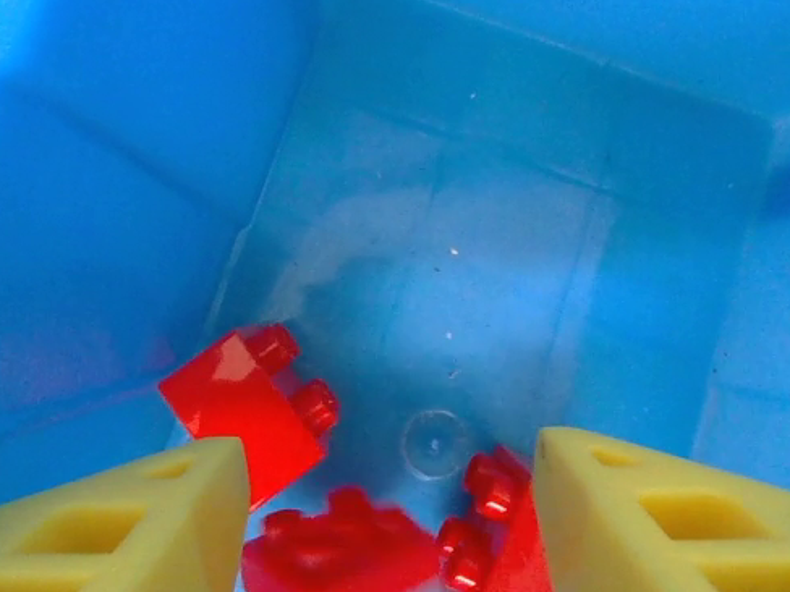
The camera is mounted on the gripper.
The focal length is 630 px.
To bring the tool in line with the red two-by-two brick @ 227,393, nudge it left.
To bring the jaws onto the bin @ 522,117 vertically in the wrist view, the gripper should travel 2.5 centimeters up.
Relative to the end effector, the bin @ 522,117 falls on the right.
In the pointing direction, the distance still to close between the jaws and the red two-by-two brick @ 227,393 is 3.2 centimeters.
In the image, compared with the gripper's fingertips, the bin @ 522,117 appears higher.
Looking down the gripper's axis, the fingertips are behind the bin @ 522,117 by 9.7 centimeters.
